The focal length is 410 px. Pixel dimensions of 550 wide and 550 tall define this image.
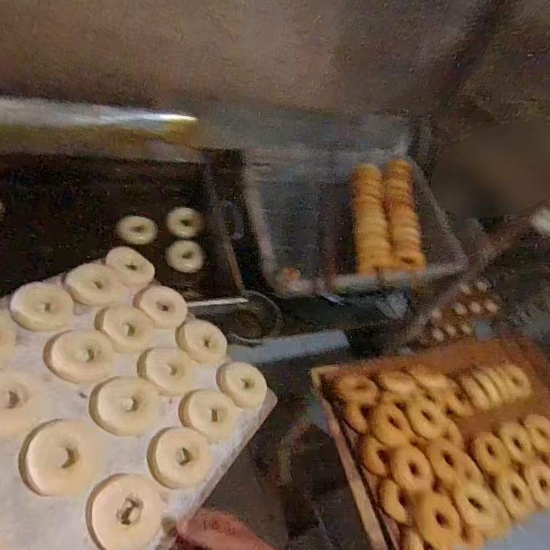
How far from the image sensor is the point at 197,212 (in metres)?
1.145

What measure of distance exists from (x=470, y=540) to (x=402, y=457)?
194mm

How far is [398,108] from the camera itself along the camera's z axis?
1139mm

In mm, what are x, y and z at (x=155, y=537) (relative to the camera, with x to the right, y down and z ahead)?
(-149, 327, 515)

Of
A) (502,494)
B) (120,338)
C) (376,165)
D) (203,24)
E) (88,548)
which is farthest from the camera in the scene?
(376,165)

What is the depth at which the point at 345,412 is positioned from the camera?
3.065 ft

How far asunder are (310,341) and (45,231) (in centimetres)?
80.3

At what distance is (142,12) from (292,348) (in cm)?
98.7

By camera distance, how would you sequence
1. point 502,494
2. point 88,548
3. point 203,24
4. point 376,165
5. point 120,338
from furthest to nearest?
point 376,165
point 203,24
point 502,494
point 120,338
point 88,548

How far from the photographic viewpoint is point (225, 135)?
1.154 meters

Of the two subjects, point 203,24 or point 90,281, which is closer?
point 90,281

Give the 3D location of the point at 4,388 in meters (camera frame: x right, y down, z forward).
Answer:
(-0.348, 0.146, 0.532)

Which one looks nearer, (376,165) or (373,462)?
(373,462)

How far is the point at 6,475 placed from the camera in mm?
481

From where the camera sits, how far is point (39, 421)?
0.531 meters

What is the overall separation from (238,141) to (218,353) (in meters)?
0.655

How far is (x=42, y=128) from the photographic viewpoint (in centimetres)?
100.6

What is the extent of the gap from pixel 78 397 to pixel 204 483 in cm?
21.5

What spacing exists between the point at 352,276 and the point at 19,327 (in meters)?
0.845

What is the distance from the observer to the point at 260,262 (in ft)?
3.828

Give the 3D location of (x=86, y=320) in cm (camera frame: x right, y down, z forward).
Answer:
(-30.1, 7.3, 65.9)

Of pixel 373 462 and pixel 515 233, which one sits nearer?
pixel 373 462

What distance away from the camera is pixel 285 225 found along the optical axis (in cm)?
114.3
